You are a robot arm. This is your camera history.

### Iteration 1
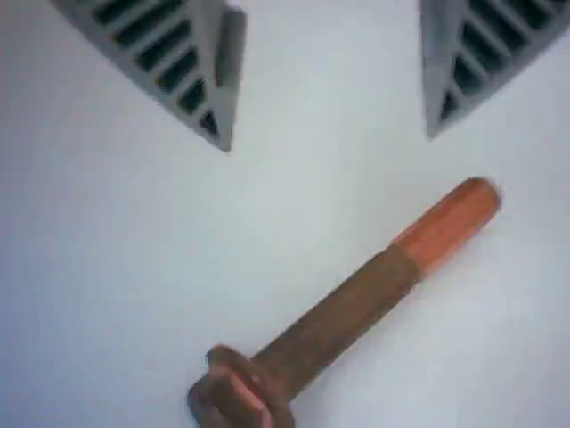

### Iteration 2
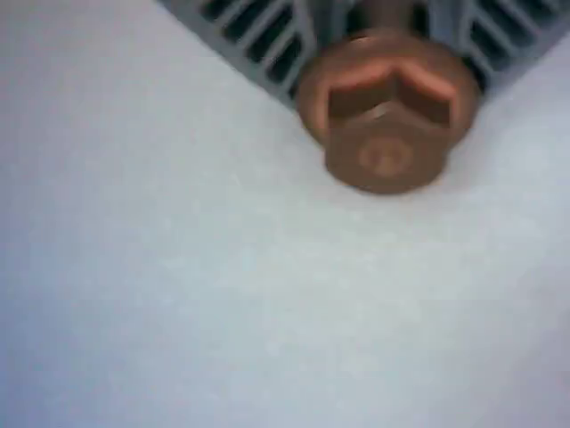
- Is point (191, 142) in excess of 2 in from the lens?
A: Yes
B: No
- A
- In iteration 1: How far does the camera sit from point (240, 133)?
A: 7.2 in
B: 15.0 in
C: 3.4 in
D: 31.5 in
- A
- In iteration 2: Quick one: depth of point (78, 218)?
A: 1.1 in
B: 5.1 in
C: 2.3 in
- B
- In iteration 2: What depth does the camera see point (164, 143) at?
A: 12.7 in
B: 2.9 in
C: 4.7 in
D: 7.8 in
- C
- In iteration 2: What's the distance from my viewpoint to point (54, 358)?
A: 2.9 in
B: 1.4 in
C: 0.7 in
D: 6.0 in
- D
